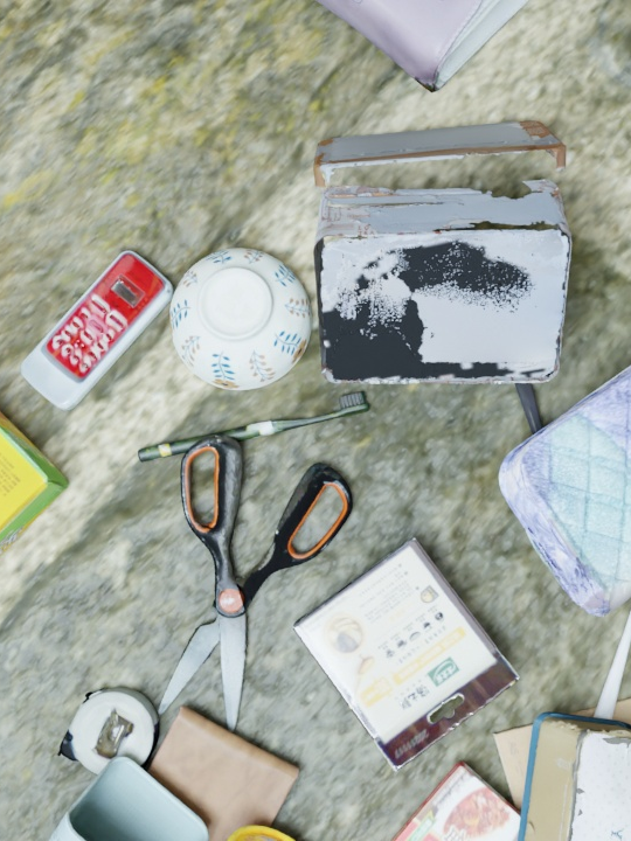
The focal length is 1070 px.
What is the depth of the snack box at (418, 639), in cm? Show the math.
Edges: (354, 579), (459, 725)
Real size parallel to the image plane ≈ 13.2 cm
Size in pixels = sqrt((459 - 354)^2 + (725 - 579)^2) = 180 px
Depth = focal length * real size / size in pixels = 1070 * 13.2 / 180 = 78.5 cm
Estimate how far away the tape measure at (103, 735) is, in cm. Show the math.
Edges: (66, 732), (158, 732)
Real size parallel to the image plane ≈ 6.9 cm
Size in pixels = 158 - 66 = 92 px
Depth = focal length * real size / size in pixels = 1070 * 6.9 / 92 = 80.2 cm
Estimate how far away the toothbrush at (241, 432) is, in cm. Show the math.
Edges: (139, 460), (367, 400)
Real size parallel to the image plane ≈ 18.5 cm
Size in pixels = sqrt((367 - 139)^2 + (460 - 400)^2) = 236 px
Depth = focal length * real size / size in pixels = 1070 * 18.5 / 236 = 83.9 cm
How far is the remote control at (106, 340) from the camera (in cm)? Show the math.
Edges: (155, 267), (41, 395)
Real size parallel to the image plane ≈ 13.7 cm
Size in pixels = sqrt((155 - 41)^2 + (395 - 267)^2) = 171 px
Depth = focal length * real size / size in pixels = 1070 * 13.7 / 171 = 85.7 cm
